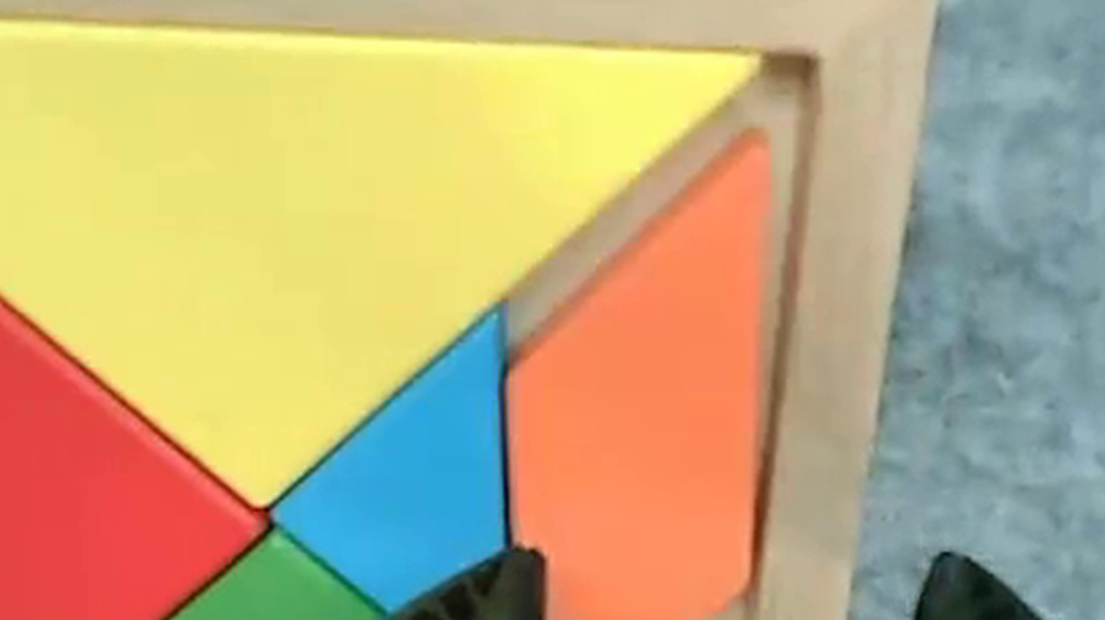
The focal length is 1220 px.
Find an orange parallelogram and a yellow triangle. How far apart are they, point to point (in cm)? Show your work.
Orange parallelogram: at (643, 425), depth ≈ 12.7 cm
Yellow triangle: at (276, 221), depth ≈ 11.7 cm
Difference in the image plane ≈ 4.0 cm
Depth difference = 12.7 - 11.7 = 1.0 cm
Distance = √(difference in the image plane² + depth difference²) = √(4.0² + 1.0²) = 4.1 cm
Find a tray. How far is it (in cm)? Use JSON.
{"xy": [853, 248], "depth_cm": 11.9}
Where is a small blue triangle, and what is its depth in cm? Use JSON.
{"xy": [398, 493], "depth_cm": 12.9}
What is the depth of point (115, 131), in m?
0.114
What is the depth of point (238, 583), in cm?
13.4
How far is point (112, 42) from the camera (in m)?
0.111
